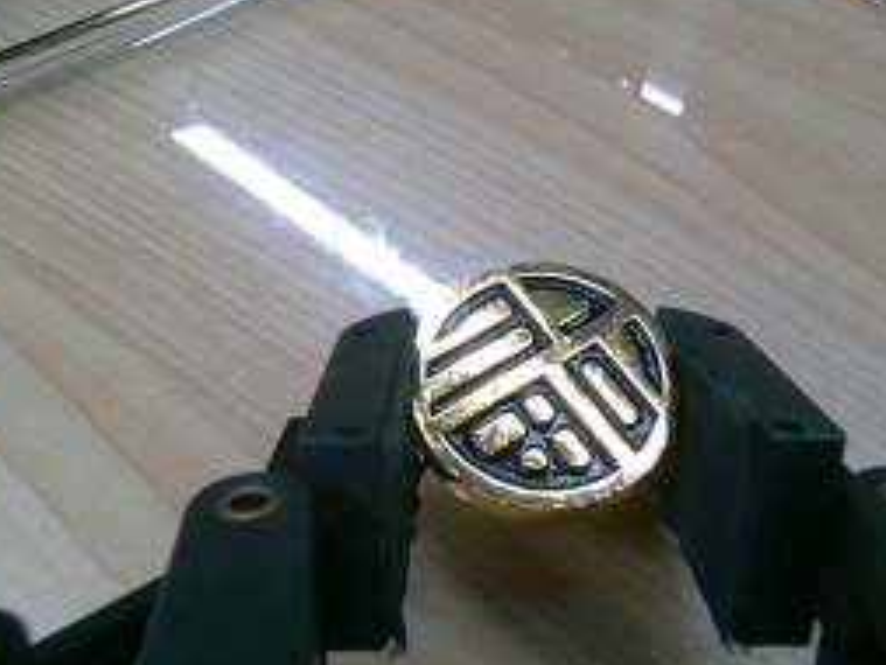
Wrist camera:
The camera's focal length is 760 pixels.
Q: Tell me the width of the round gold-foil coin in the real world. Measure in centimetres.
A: 2.7 cm
